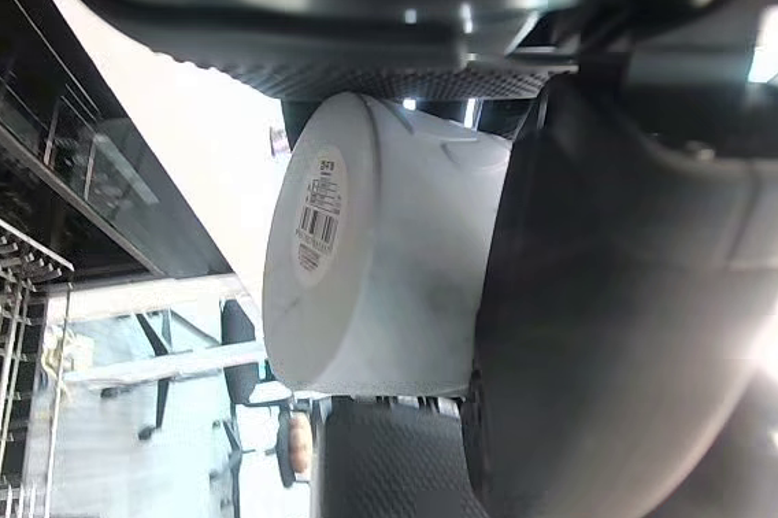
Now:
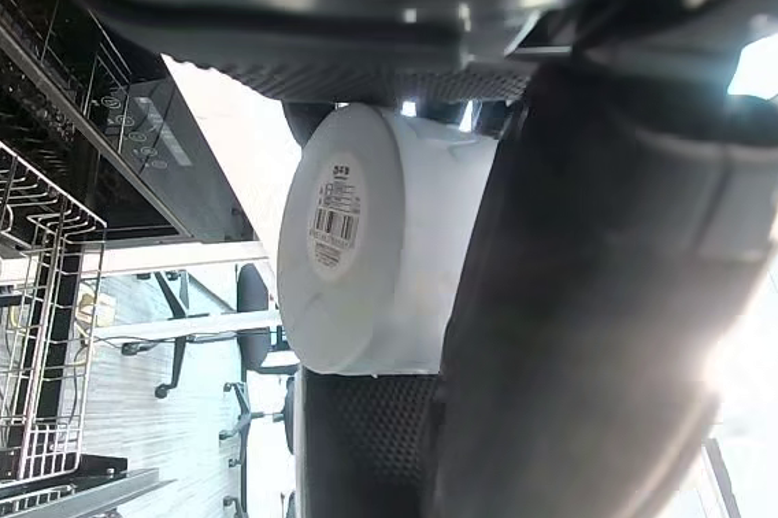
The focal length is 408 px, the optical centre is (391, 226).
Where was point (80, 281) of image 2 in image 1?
[45, 330]
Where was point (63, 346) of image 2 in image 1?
[27, 401]
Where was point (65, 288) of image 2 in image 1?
[29, 339]
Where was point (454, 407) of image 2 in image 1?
on the gripper
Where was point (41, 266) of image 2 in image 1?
[3, 317]
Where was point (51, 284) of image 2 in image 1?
[12, 336]
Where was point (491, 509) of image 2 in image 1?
out of view
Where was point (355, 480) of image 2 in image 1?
out of view
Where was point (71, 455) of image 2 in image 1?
out of view
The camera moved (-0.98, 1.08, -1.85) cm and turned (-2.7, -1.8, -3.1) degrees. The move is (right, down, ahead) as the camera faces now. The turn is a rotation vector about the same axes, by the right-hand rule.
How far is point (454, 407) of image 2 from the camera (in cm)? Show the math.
In image 1: it moves with the camera, so can't triangulate
Depth: about 6.2 cm
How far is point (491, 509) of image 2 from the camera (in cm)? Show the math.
In image 1: out of view, so can't triangulate
Depth: about 6.0 cm
